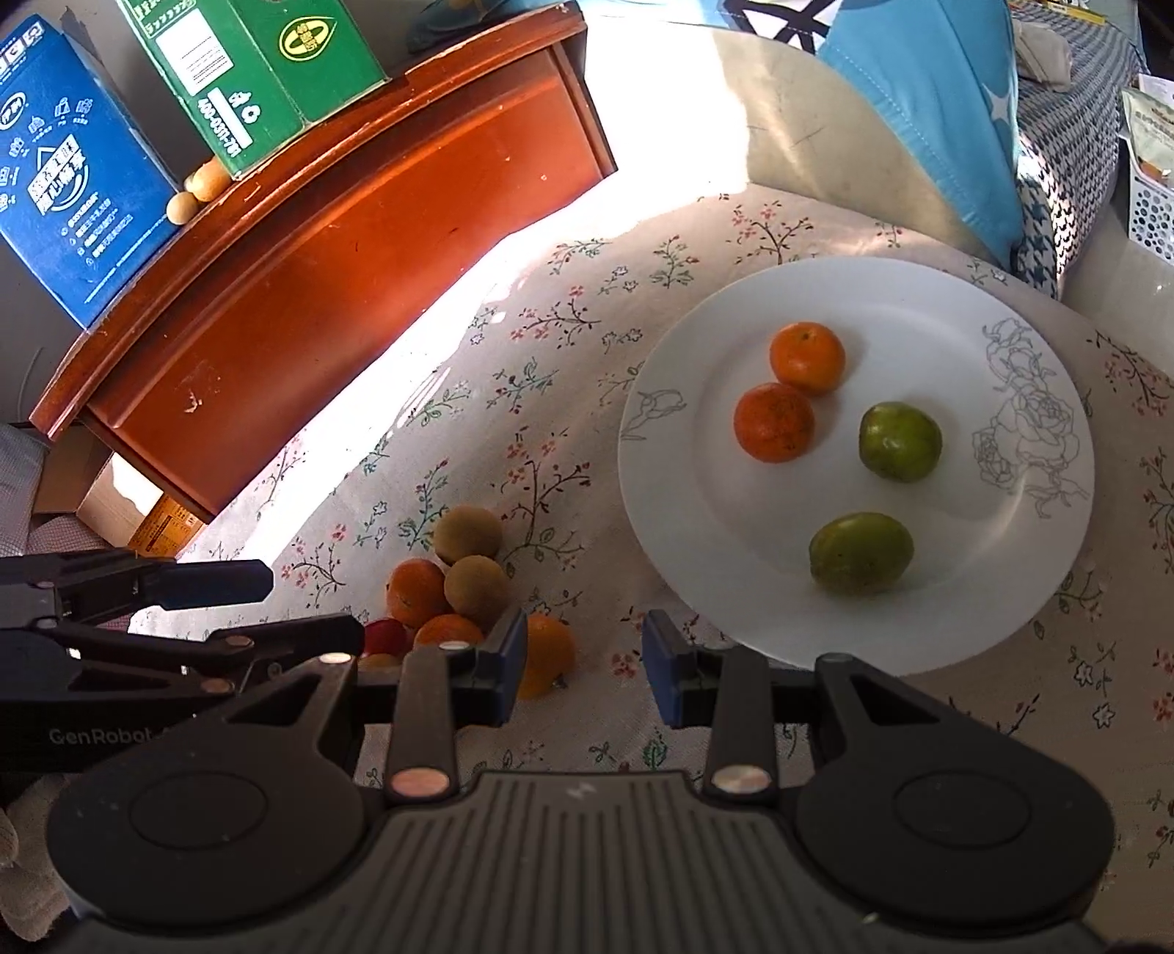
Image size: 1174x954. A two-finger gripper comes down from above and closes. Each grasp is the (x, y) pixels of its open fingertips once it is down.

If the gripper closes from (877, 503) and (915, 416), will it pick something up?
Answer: Yes

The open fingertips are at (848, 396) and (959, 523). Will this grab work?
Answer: Yes

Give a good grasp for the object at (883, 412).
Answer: [[850, 397], [949, 528]]

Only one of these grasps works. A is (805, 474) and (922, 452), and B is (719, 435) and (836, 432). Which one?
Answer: B

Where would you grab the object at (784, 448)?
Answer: [[712, 451], [839, 429]]

